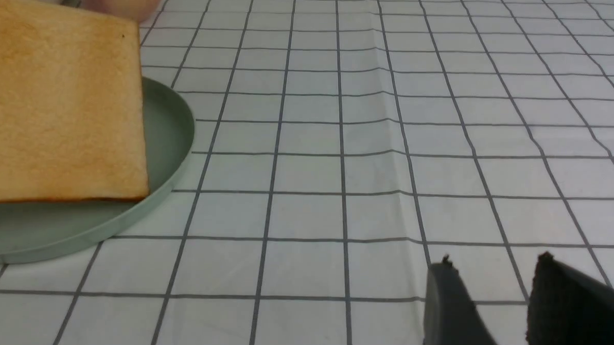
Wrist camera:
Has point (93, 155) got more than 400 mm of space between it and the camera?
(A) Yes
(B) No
B

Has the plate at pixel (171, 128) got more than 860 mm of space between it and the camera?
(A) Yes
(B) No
B

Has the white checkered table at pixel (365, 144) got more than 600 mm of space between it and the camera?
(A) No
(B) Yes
A

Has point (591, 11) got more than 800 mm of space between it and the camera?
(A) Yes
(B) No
B

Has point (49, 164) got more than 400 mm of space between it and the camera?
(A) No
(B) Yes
A

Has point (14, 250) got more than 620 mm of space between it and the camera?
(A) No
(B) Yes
A

